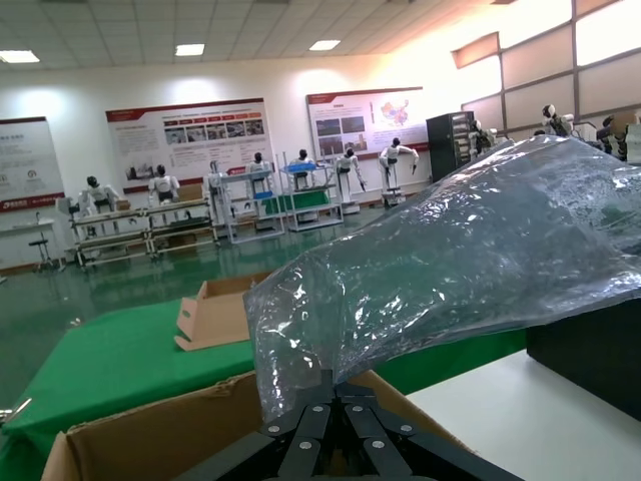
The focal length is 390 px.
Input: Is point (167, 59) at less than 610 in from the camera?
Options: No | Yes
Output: Yes
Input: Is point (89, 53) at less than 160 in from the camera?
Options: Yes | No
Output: No
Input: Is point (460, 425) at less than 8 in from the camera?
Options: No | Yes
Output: No
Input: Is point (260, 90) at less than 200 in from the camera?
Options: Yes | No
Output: No
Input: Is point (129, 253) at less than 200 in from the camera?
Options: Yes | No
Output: No
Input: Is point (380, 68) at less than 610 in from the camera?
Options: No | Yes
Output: Yes
